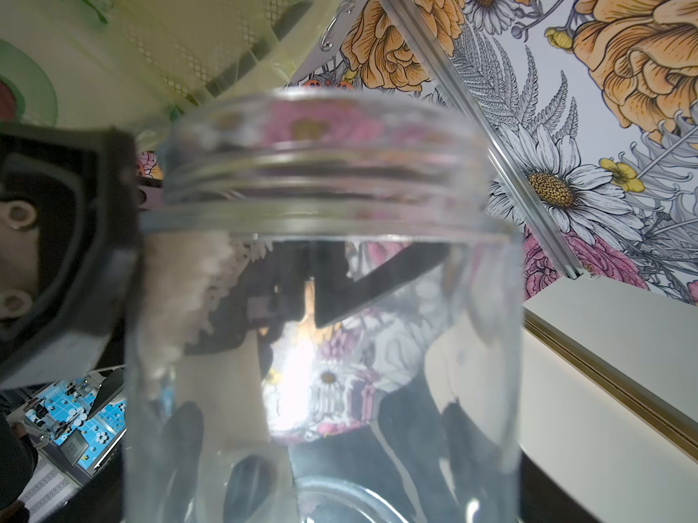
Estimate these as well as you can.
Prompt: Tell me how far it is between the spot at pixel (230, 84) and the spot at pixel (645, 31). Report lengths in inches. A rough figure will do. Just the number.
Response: 18

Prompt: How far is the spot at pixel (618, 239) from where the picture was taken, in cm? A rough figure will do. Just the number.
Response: 64

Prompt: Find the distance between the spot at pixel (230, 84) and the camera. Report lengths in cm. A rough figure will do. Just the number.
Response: 16

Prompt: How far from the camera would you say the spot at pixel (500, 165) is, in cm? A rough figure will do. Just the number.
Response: 77

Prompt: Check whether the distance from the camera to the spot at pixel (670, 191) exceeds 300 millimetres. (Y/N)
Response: Y.

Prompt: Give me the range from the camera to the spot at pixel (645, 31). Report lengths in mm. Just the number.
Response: 352

